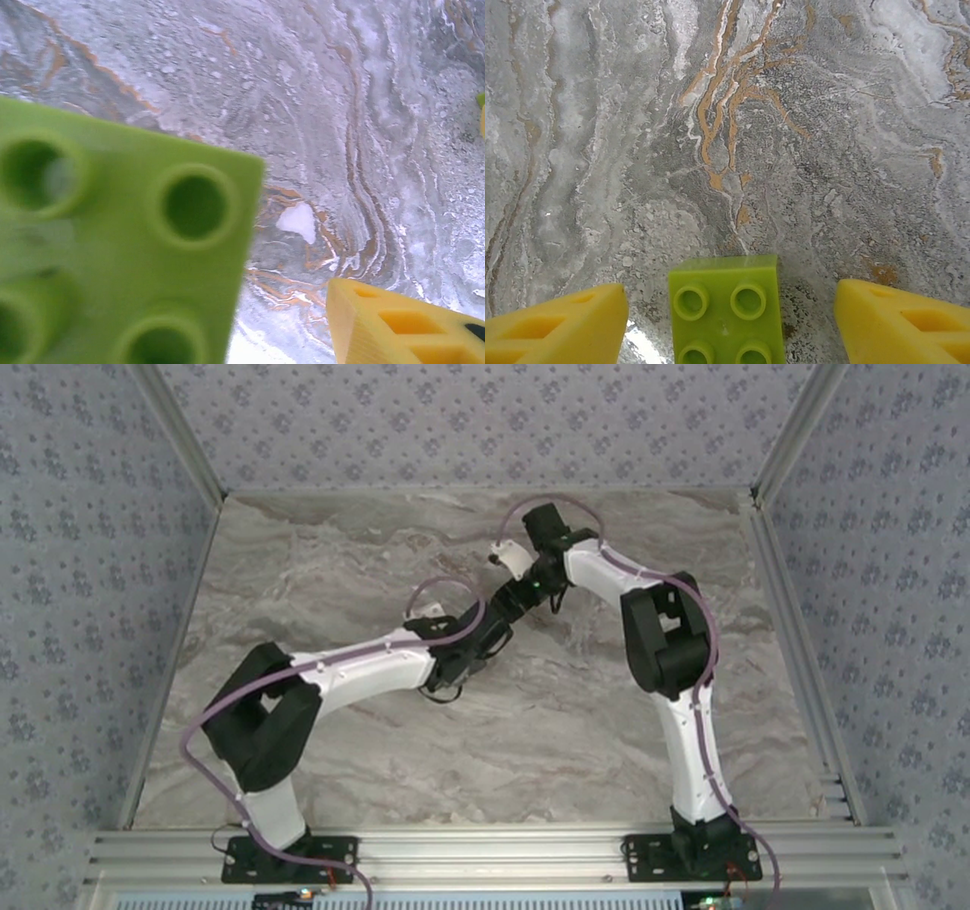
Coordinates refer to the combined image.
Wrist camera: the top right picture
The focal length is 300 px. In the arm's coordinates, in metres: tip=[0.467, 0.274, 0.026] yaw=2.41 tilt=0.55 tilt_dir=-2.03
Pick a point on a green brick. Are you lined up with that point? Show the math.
Green brick: pixel (726, 311)
Going straight down, the gripper lands at: (732, 294)
Gap right in the image ≈ 0.001 m
Gap up in the image ≈ -0.001 m
Image right, in the arm's axes = (cos(yaw), sin(yaw)) = (cos(2.41), sin(2.41)) = (-0.744, 0.668)
Image up, in the arm's axes = (-sin(yaw), cos(yaw)) = (-0.668, -0.744)
Move = gap right × image right + gap up × image up = 0.001 × (-0.744, 0.668) + (-0.001) × (-0.668, -0.744) = (0.000, 0.001) m
Target = tip + move = (0.467, 0.274) + (0.000, 0.001) = (0.467, 0.275) m
Length of the move = √(0.000² + 0.001²) = 0.001 m
Lined up (within 0.02 m)? 0.001 < 0.02, so yes
